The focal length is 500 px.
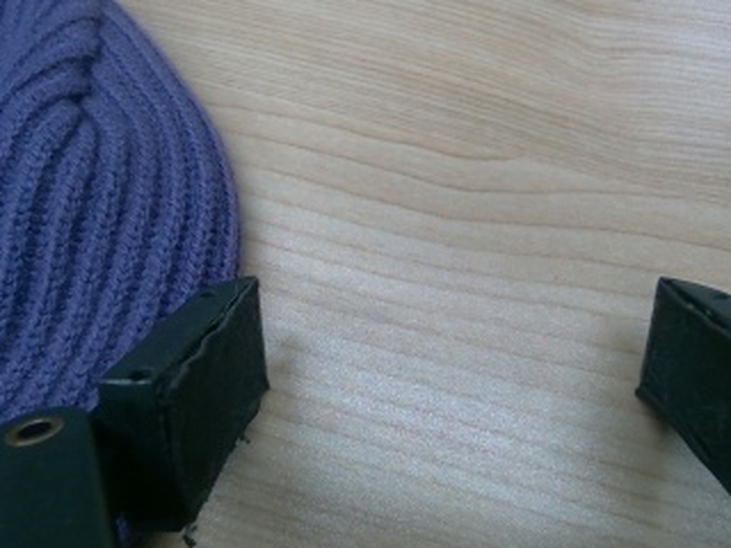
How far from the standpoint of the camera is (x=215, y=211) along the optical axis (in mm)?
118

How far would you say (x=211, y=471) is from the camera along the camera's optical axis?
73 millimetres

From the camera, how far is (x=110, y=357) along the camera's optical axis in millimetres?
92

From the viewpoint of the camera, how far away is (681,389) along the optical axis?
0.074 metres

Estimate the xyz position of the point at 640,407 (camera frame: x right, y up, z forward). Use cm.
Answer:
(5.5, -2.7, 9.5)

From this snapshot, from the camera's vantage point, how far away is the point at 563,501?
0.088m

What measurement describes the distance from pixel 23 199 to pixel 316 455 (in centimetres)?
8.6

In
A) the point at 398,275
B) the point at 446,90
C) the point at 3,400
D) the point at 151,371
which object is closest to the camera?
the point at 151,371

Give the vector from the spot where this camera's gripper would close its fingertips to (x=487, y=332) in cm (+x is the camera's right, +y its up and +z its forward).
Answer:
(0.7, -0.6, -0.7)

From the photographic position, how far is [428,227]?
0.117 m

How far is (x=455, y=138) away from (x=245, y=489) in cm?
9.5

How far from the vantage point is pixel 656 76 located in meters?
0.132

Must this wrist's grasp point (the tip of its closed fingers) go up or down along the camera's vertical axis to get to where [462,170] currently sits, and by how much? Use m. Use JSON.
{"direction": "up", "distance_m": 0.033}

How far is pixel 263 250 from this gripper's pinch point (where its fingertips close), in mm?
45

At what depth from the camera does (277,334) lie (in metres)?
0.108

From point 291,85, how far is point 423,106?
1.49 inches

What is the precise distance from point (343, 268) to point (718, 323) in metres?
0.073

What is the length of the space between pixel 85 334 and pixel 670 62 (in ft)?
0.526

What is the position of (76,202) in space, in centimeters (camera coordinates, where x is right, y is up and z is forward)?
(-6.4, 1.6, 11.7)

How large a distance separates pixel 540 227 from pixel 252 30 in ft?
0.345

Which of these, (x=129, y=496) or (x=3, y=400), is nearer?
(x=129, y=496)

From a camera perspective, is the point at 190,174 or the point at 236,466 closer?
the point at 236,466

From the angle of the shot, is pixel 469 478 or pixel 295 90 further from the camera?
pixel 295 90

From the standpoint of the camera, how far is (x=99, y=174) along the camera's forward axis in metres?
0.120

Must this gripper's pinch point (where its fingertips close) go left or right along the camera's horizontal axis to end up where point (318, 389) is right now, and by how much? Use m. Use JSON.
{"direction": "left", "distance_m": 0.028}

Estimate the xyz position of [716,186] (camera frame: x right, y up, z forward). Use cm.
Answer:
(8.7, 2.2, 11.5)

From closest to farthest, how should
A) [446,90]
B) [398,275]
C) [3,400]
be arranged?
1. [3,400]
2. [398,275]
3. [446,90]
